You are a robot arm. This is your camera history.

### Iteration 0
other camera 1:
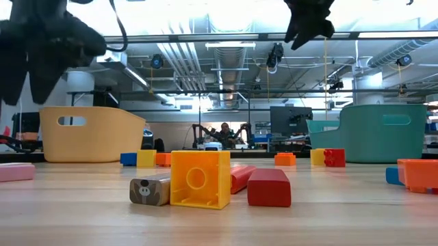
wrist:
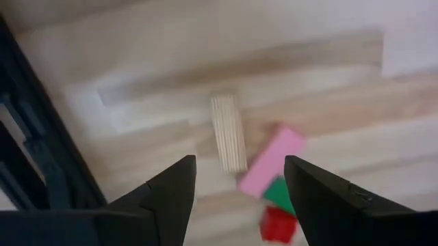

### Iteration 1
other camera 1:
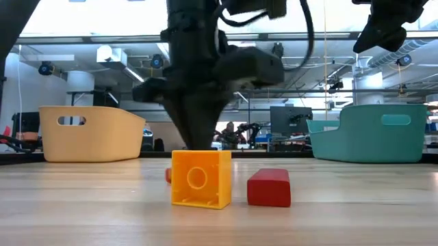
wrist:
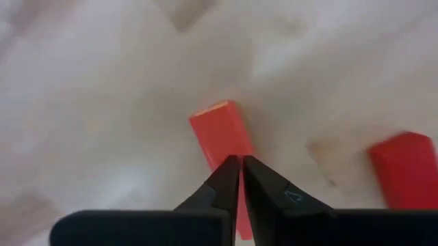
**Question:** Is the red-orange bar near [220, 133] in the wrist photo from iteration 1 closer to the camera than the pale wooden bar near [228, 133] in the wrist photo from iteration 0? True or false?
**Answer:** true

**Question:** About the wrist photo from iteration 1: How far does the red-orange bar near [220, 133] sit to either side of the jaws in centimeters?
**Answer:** left: 1.0 centimeters

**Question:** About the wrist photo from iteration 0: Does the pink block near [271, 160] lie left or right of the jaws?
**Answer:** right

